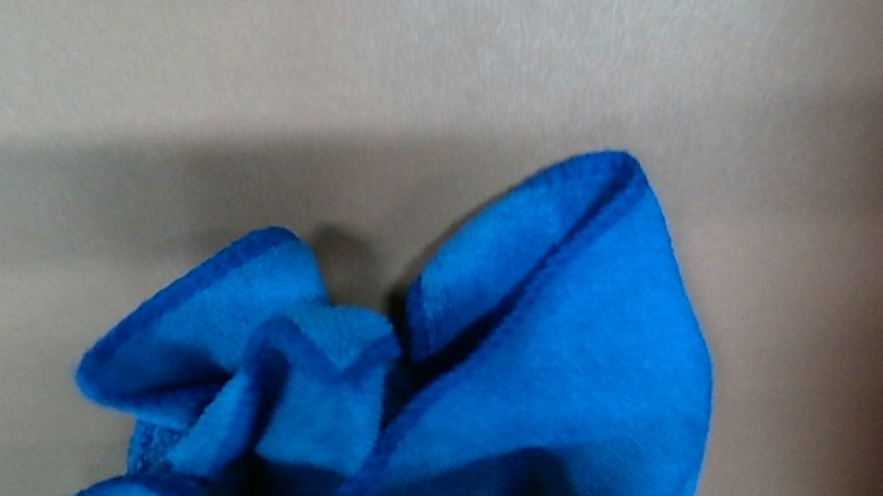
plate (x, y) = not in view
